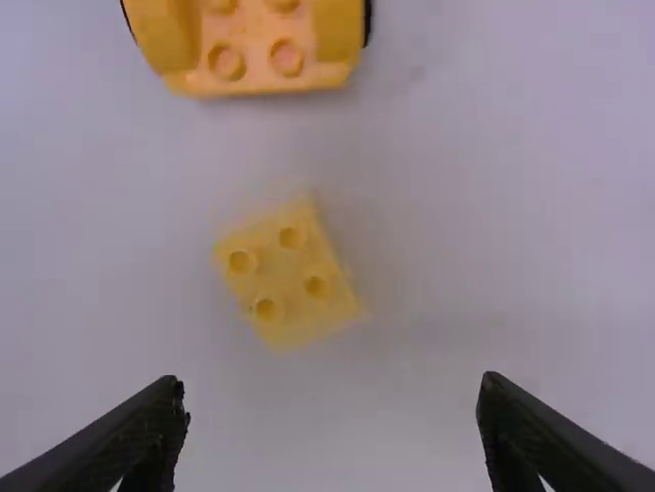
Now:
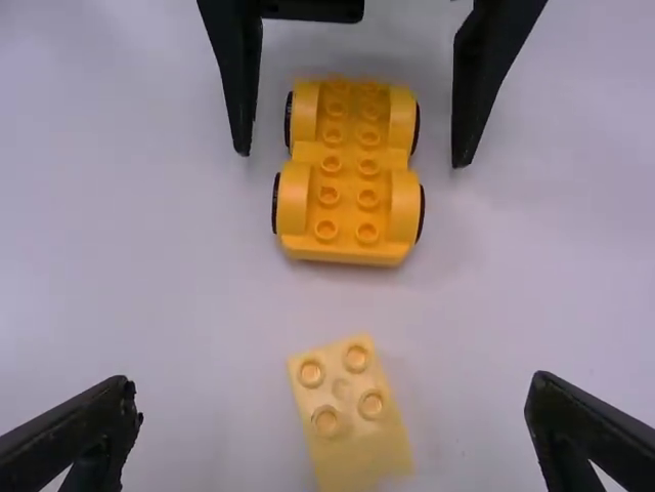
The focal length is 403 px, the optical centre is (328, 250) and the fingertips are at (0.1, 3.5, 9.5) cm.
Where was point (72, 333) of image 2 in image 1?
out of view
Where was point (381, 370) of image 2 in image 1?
[322, 248]
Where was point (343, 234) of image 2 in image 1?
[250, 62]
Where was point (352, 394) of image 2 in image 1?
[292, 278]
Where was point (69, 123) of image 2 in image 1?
out of view
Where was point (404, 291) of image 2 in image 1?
[355, 113]
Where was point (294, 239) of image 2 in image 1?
[181, 79]
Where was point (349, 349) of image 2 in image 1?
[281, 232]
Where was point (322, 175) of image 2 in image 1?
out of view
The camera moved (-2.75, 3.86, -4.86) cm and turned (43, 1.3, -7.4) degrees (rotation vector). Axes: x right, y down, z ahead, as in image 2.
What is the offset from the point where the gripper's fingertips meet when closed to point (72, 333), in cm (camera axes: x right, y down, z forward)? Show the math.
In image 1: out of view, so can't triangulate
Depth by eye: about 15.7 cm
Right of the camera = (x - centre x) * depth / focal length = (72 - 328) * 15.7 / 403 = -10.0 cm
Down from the camera = (y - centre y) * depth / focal length = (333 - 250) * 15.7 / 403 = 3.2 cm
Offset = (right, down, depth) - fingertips = (-10.0, 3.2, 15.7) - (0.1, 3.5, 9.5) = (-10.1, -0.3, 6.2) cm
Would the fingertips close on that exact spot? no
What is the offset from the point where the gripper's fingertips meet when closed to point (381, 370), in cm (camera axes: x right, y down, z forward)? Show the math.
In image 1: (322, 248)
Lens distortion: small
Corrected for the turn = (322, 248) rotated by (-43, -1.3, 7.4) degrees = (284, 619)
Disparity in y = 619 - 370 = 249 px
Pixels from centre = 619 - 250 = 369 px
Depth = (focal length * move down - pixels from centre * move ahead) / disparity = (403 * 3.86 - 369 * (-4.86)) / 249 = (1555.58 - (-1793.34)) / 249 = 3348.92 / 249 = 13.4 cm
Right of the camera = (x - centre x) * depth / focal length = (381 - 328) * 13.4 / 403 = 1.8 cm
Down from the camera = (y - centre y) * depth / focal length = (370 - 250) * 13.4 / 403 = 4.0 cm
Offset = (right, down, depth) - fingertips = (1.8, 4.0, 13.4) - (0.1, 3.5, 9.5) = (1.7, 0.5, 3.9) cm
Would the fingertips close on that exact spot? no
